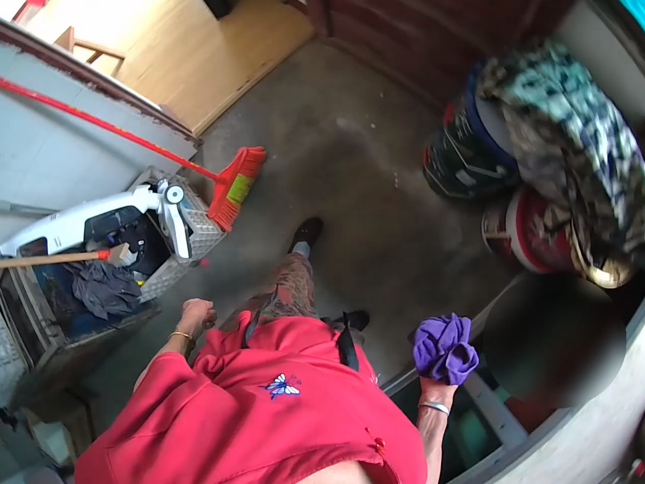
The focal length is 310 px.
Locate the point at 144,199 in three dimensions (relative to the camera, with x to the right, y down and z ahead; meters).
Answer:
(-0.572, -0.141, 0.891)

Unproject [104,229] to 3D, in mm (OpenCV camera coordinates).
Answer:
(-686, -41, 818)

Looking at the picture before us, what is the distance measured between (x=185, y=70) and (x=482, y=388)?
5.998 ft

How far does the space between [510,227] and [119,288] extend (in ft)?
4.653

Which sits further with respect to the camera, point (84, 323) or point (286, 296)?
point (84, 323)

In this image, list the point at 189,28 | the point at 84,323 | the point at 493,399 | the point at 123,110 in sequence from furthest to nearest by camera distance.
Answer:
the point at 189,28
the point at 84,323
the point at 123,110
the point at 493,399

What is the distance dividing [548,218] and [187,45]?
5.482ft

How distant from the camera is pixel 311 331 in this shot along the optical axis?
0.442 m

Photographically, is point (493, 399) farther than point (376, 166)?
No

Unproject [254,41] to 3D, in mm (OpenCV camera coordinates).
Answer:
(-302, -989, 1288)

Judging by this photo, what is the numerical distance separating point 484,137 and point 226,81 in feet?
3.928

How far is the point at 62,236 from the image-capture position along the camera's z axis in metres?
0.717

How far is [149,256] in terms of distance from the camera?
111.0 centimetres

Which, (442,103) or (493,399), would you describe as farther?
(442,103)

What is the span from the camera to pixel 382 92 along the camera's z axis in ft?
4.101

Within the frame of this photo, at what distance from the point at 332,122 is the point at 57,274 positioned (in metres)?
1.322

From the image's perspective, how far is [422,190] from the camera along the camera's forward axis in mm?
1199

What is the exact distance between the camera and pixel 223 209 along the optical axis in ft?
4.069

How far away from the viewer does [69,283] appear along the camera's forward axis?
3.018ft

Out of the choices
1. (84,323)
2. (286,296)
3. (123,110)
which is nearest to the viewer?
(286,296)

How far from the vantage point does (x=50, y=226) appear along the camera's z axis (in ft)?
2.265

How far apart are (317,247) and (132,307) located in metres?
0.812

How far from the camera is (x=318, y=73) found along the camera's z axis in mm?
1279
